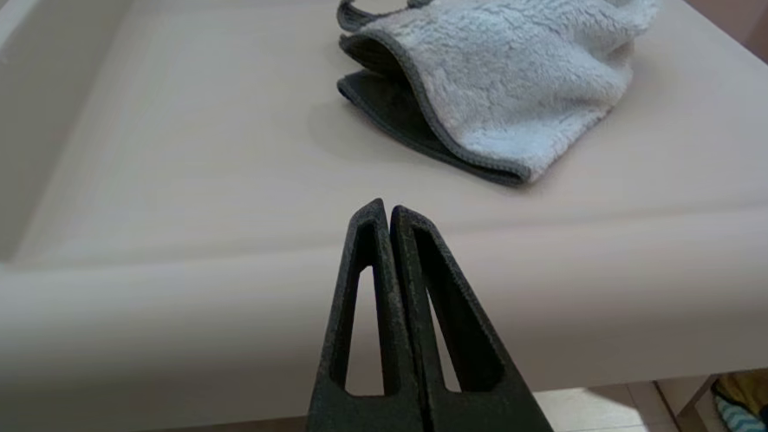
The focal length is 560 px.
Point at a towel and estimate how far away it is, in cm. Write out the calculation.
Location: (495, 75)
Endpoints: (362, 110), (644, 32)
Span in pixels = √((644 − 362)² + (110 − 32)²) = 293 px
True span ≈ 13.5 cm
Distance = focal length × true span / span in pixels = 560 × 13.5 / 293 = 25.8 cm
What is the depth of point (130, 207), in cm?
24.2
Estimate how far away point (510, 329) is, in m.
0.207
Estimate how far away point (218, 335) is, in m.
0.204
